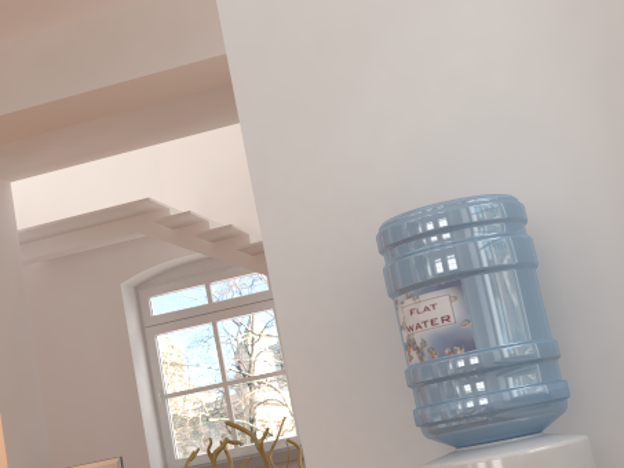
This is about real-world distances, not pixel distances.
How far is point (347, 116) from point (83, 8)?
3205 mm

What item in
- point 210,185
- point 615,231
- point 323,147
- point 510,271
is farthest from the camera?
point 210,185

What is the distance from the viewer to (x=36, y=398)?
29.5 ft

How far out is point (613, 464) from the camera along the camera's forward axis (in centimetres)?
316

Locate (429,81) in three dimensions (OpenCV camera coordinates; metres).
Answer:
(0.32, -0.42, 3.39)

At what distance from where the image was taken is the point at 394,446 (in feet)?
10.8

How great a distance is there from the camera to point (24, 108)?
6389mm

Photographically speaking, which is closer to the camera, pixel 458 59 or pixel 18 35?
pixel 458 59

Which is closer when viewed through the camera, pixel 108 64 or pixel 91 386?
pixel 108 64

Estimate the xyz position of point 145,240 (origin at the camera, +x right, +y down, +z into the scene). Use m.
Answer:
(-1.42, 0.05, 10.36)

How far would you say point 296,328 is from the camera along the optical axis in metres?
3.39

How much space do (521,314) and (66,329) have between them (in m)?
7.99

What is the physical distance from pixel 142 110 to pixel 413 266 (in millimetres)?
5553

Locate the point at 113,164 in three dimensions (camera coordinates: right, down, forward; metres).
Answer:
(-1.72, -0.60, 10.51)

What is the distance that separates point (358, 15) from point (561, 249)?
0.87 m

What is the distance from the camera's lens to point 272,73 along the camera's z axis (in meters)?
3.50

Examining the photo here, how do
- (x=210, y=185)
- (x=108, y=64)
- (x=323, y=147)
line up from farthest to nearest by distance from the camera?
(x=210, y=185) → (x=108, y=64) → (x=323, y=147)

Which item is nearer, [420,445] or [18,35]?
[420,445]

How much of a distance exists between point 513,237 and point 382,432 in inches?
28.0

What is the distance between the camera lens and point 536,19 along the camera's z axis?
3345 mm

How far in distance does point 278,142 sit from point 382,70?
355 mm

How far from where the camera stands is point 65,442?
33.8 ft

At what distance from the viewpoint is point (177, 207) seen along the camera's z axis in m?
10.3
